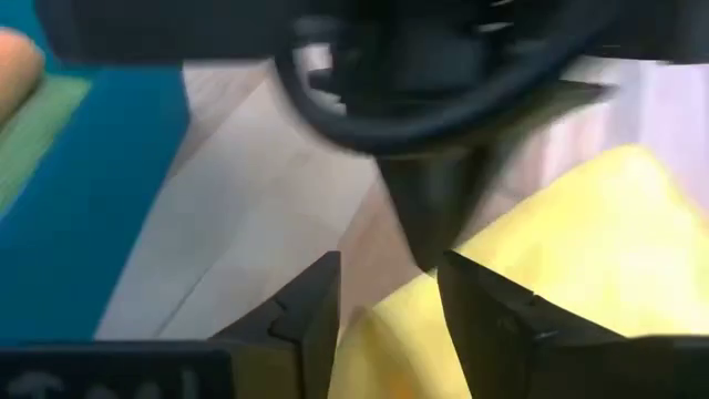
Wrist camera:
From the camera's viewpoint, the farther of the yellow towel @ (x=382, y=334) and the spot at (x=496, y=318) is the yellow towel @ (x=382, y=334).
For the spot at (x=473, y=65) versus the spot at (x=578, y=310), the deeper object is the spot at (x=578, y=310).
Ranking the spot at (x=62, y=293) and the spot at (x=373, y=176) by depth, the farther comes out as the spot at (x=373, y=176).
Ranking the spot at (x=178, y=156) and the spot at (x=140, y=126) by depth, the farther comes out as the spot at (x=178, y=156).
